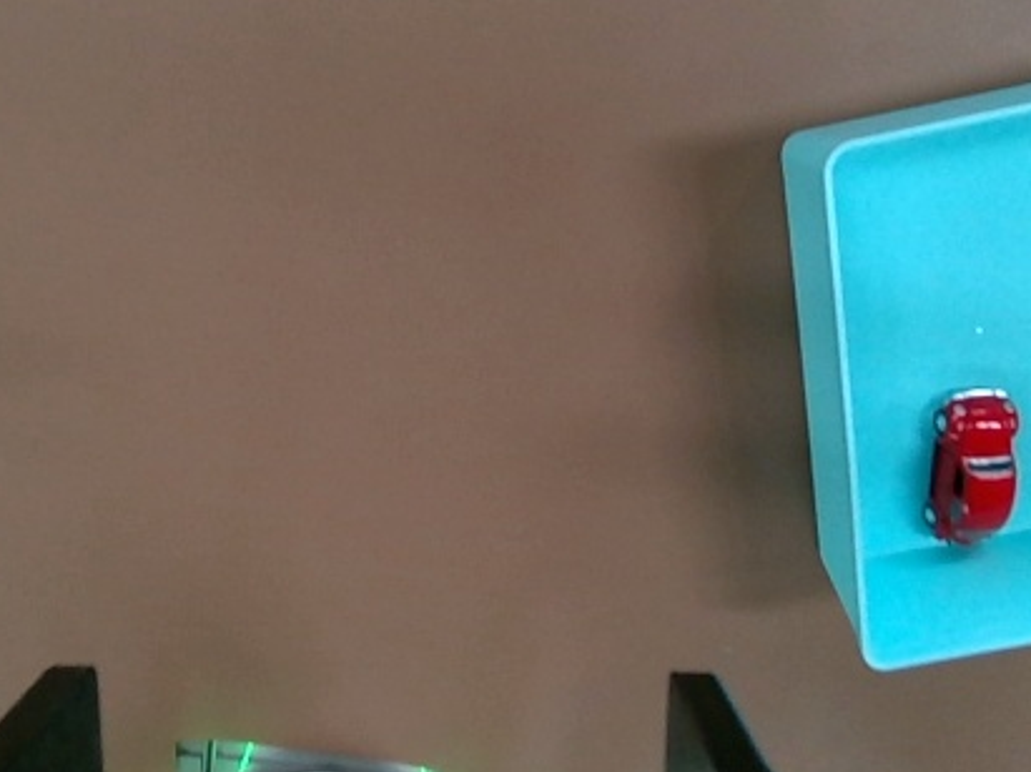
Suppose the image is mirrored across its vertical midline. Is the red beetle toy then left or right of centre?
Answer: left
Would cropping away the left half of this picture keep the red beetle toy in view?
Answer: yes
